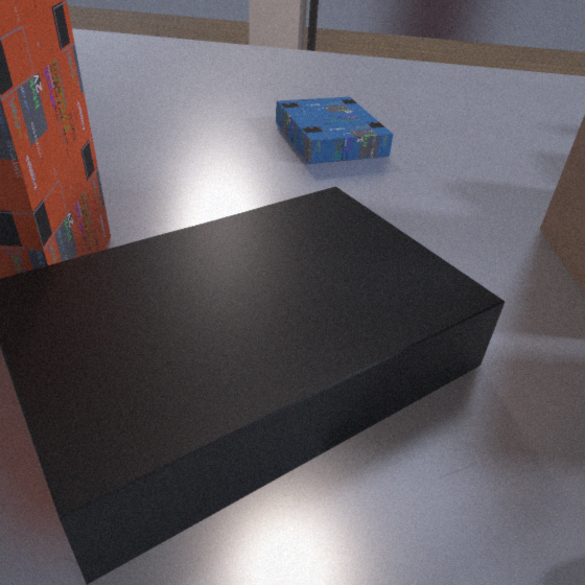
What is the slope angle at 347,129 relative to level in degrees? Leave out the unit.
0

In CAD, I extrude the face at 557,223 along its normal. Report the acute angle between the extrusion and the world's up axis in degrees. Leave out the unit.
90

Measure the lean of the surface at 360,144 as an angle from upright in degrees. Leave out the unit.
0

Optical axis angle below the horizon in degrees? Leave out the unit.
38

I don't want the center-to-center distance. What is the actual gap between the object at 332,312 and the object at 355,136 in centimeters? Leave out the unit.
13

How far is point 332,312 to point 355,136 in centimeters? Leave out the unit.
27

